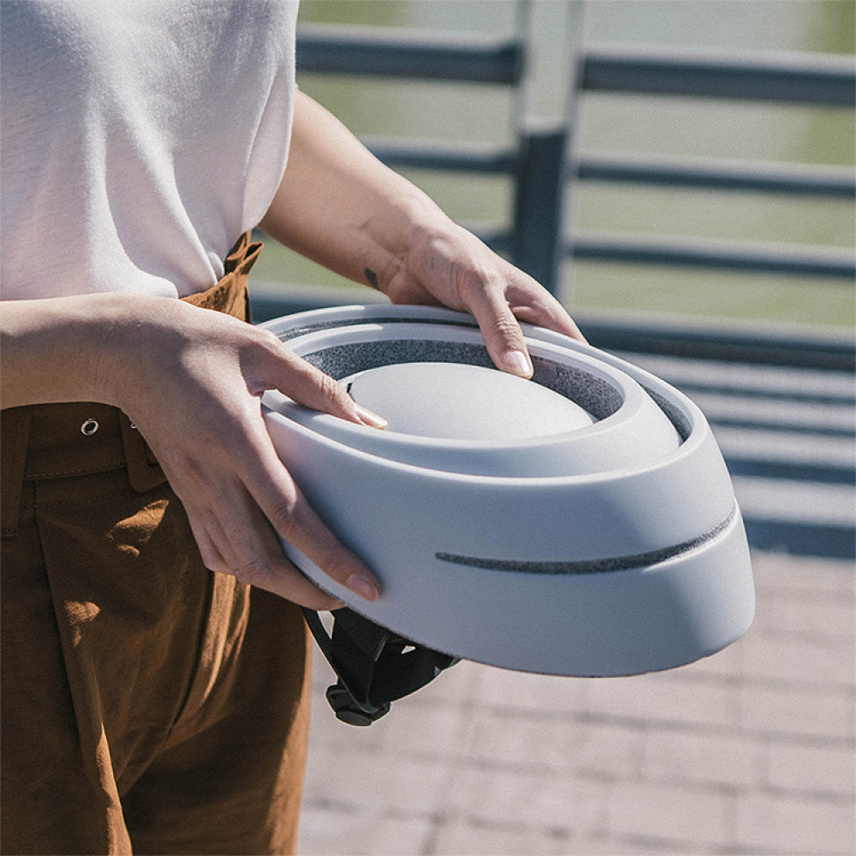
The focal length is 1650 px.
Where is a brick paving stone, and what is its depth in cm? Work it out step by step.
Position in the image: (527, 799)
Edge pixels: (448, 791), (603, 806)
Span in pixels = sqrt((603 - 448)^2 + (806 - 791)^2) = 156 px
Physical span ≈ 16.2 cm
Distance from the camera = focal length * physical span / span in pixels = 1650 * 16.2 / 156 = 171.3 cm
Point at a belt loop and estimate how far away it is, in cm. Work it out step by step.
Position in the image: (139, 459)
Edge pixels: (121, 413), (151, 489)
Span in pixels = sqrt((151 - 121)^2 + (489 - 413)^2) = 82 px
Physical span ≈ 4.6 cm
Distance from the camera = focal length * physical span / span in pixels = 1650 * 4.6 / 82 = 92.6 cm
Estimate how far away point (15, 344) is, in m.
0.841
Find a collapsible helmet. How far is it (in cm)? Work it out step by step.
Position in the image: (517, 496)
Edge pixels: (264, 325), (750, 613)
Span in pixels = sqrt((750 - 264)^2 + (613 - 325)^2) = 565 px
Physical span ≈ 28.2 cm
Distance from the camera = focal length * physical span / span in pixels = 1650 * 28.2 / 565 = 82.4 cm
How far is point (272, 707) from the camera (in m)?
1.070
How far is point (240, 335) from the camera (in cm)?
85.1
